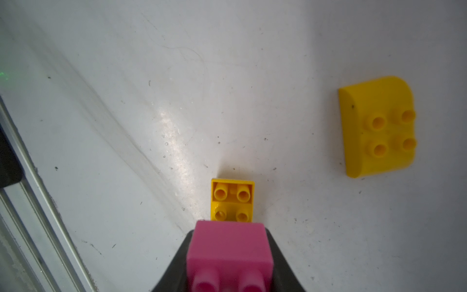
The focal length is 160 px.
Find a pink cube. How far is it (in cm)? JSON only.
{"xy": [228, 243], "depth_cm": 6.7}
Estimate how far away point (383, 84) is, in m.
0.10
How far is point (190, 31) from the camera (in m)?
0.12
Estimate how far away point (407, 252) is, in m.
0.14
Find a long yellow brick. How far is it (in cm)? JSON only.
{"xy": [232, 200], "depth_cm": 12.2}
